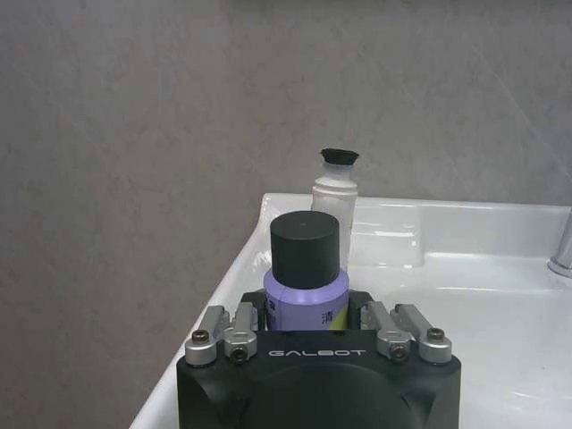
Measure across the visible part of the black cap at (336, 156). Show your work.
True size ~ 2.9 cm
Edges: (321, 155), (356, 158)
Size in the image = sqrt((356 - 321)**2 + (158 - 155)**2) = 35 px
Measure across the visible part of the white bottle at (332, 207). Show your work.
True size ~ 3.5 cm
Edges: (312, 205), (353, 211)
Size in the image = sqrt((353 - 312)**2 + (211 - 205)**2) = 41 px
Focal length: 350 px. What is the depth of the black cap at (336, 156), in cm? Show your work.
Distance from the camera = focal length * true size / size in the image = 350 * 2.9 / 35 = 29.0 cm
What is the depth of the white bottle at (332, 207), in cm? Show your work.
Distance from the camera = focal length * true size / size in the image = 350 * 3.5 / 41 = 29.9 cm
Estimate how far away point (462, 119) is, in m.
0.455
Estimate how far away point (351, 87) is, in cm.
45.8
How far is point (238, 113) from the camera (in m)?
0.481
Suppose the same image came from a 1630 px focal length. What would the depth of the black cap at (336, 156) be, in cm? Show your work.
Distance from the camera = focal length * true size / size in the image = 1630 * 2.9 / 35 = 135.1 cm
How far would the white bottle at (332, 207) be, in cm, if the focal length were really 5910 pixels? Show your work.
Distance from the camera = focal length * true size / size in the image = 5910 * 3.5 / 41 = 504.5 cm
